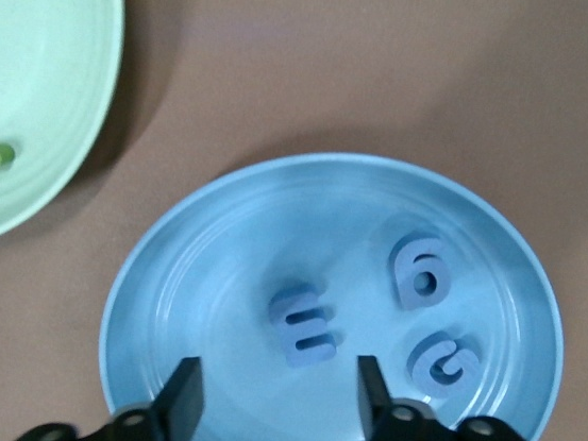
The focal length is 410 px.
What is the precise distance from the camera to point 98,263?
0.640 ft

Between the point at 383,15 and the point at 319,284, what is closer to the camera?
the point at 383,15

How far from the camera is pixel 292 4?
0.161 metres

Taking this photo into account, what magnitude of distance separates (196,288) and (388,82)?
12.3cm

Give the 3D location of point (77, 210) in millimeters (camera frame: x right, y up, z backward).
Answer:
(-98, 4, -188)

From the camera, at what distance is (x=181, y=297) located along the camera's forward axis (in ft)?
0.623

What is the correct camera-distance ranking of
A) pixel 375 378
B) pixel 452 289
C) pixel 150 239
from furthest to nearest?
1. pixel 452 289
2. pixel 150 239
3. pixel 375 378

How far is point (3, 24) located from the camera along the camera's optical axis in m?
0.162

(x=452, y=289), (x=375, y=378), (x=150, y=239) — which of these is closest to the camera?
(x=375, y=378)

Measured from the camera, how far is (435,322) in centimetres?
19.0

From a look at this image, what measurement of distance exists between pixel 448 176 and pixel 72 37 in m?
0.162

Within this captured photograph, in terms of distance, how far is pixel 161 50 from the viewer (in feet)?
0.548

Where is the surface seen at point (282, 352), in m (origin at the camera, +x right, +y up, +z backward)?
(-0.006, -0.064, -0.199)

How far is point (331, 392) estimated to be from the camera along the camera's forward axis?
0.205 meters

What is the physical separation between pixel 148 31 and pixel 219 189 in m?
0.071

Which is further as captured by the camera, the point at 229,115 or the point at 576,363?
the point at 576,363

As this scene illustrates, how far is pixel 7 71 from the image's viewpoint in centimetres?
16.7

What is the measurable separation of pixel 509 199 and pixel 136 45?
171mm

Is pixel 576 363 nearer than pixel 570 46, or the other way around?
pixel 570 46

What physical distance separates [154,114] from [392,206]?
0.353 ft

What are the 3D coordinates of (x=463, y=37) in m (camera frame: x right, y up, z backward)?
(0.067, 0.073, -0.161)

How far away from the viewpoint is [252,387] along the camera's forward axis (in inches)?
8.09

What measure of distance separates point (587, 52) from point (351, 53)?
0.095m
